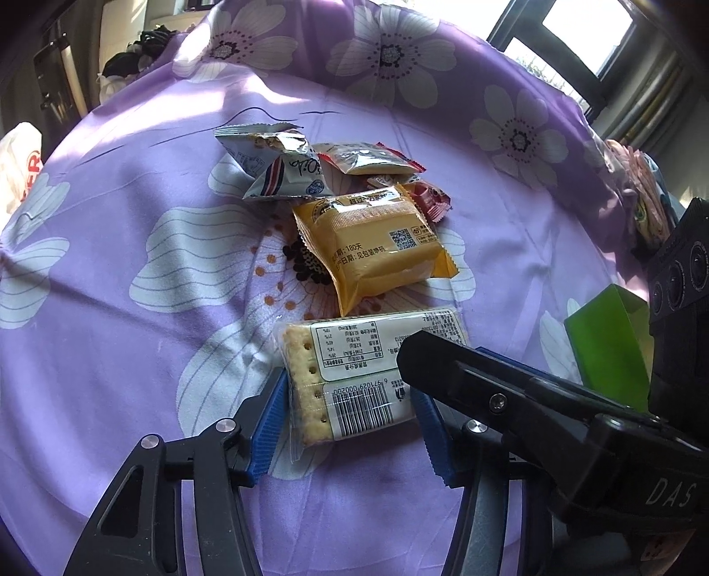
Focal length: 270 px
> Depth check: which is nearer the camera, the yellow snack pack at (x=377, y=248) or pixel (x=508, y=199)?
the yellow snack pack at (x=377, y=248)
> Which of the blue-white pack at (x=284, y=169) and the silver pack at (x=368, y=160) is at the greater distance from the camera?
the silver pack
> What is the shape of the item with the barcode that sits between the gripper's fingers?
A flat rectangular block
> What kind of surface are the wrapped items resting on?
A purple cloth with white flowers
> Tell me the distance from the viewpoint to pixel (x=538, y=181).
0.401 m
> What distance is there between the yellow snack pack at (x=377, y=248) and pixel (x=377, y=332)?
0.050 m
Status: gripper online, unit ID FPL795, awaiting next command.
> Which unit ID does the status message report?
The unit ID reported is FPL795.
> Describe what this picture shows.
A black gripper reaches around a clear-wrapped pack of biscuits, with several other small snack packs behind it on a purple floral cloth.
